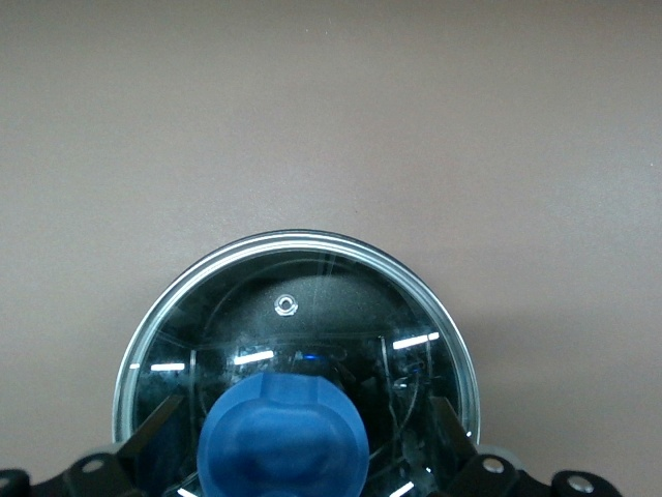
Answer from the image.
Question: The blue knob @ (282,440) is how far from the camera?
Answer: Roughly 13.7 centimeters

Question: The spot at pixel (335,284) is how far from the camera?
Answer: Roughly 20.4 centimeters

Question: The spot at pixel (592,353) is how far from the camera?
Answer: Roughly 27.6 centimeters

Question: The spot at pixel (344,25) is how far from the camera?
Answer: Roughly 29.2 centimeters

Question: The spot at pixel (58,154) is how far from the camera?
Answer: Roughly 28.3 centimeters

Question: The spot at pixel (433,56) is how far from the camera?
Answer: Roughly 29.1 centimeters

